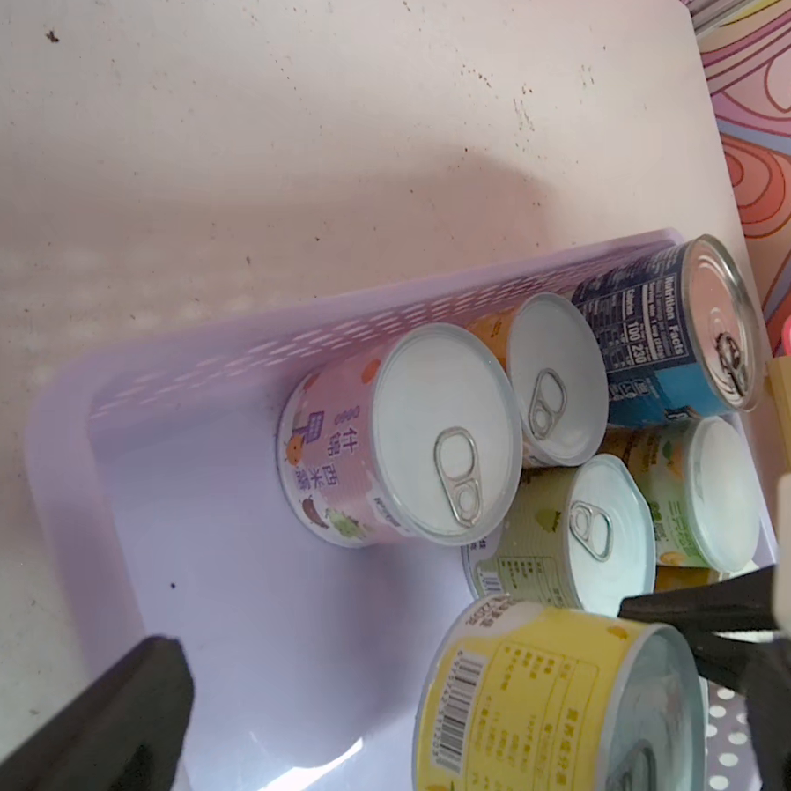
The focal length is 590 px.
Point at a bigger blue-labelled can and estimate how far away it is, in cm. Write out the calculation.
Position in the image: (671, 312)
Endpoints: (650, 255), (700, 416)
Size in the image = √((700 - 650)² + (416 - 255)²) = 169 px
Physical size ≈ 7.6 cm
Depth = focal length × physical size / size in the image = 590 × 7.6 / 169 = 26.5 cm
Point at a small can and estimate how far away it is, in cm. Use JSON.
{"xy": [560, 715], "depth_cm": 16.8}
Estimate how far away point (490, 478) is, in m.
0.222
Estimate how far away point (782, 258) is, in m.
0.748
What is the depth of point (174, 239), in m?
0.220
